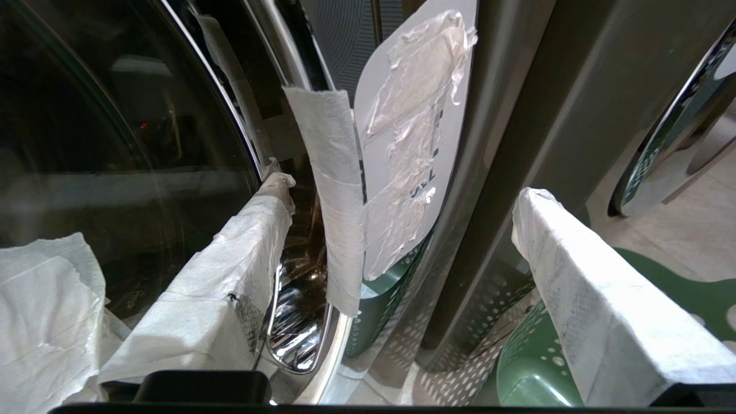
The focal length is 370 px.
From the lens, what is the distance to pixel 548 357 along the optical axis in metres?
0.545

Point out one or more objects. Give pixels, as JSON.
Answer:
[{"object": "crinkled white label", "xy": [413, 138]}, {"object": "taped strip", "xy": [340, 202]}]

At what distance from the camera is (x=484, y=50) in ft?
0.585
